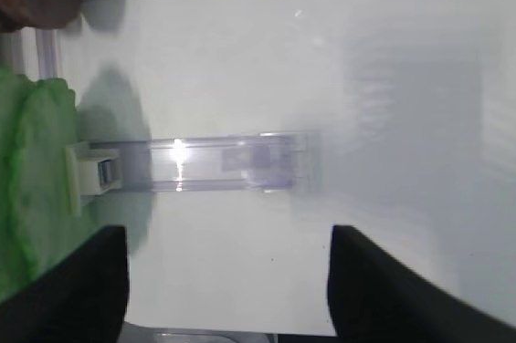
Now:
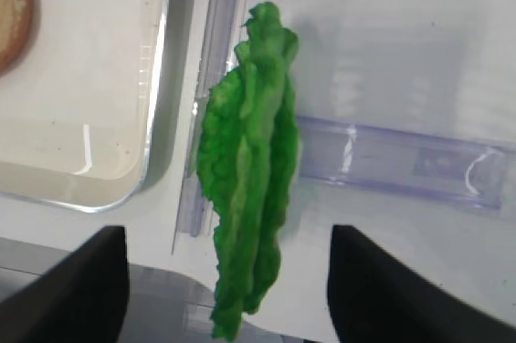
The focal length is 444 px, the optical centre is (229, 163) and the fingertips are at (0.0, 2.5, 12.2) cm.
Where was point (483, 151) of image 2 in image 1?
[269, 142]
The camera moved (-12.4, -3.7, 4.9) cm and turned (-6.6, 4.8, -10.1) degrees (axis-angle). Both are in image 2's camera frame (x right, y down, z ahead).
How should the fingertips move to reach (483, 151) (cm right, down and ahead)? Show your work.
Same point in image 1: (269, 142)
Lens distortion: small
Corrected for the turn = (269, 142) rotated by (6.6, -4.8, 10.1) degrees = (240, 95)
Disparity in x = 240 - 483 = -243 px
Pixels from centre = 240 - 229 = 11 px
Depth = (focal length * move right - pixels from centre * move ahead) / disparity = (444 * (-12.4) - 11 * 4.9) / (-243) = (-5505.6 - 53.9) / (-243) = -5559.5 / (-243) = 22.9 cm
Right of the camera = (x - centre x) * depth / focal length = (483 - 229) * 22.9 / 444 = 13.1 cm
Down from the camera = (y - centre y) * depth / focal length = (151 - 163) * 22.9 / 444 = -0.6 cm
From the fingertips = (right, down, depth) - fingertips = (13.1, -0.6, 22.9) - (0.0, 2.5, 12.2) = (13.1, -3.1, 10.7) cm
Would the fingertips close on that exact spot? no
